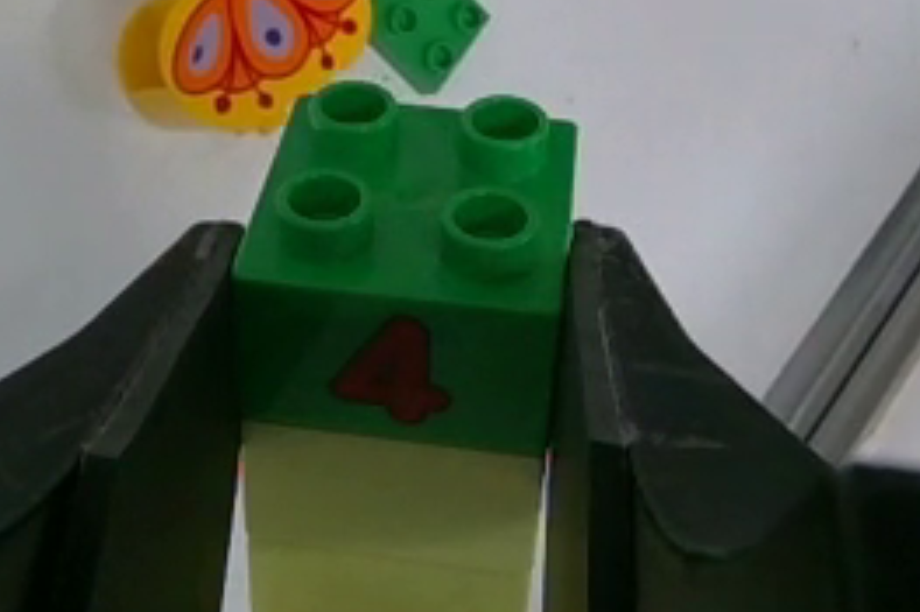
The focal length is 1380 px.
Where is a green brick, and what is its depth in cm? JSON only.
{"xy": [400, 271], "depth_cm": 13.0}
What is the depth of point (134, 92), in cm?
35.8
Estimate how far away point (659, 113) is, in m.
0.466
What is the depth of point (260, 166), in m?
0.384
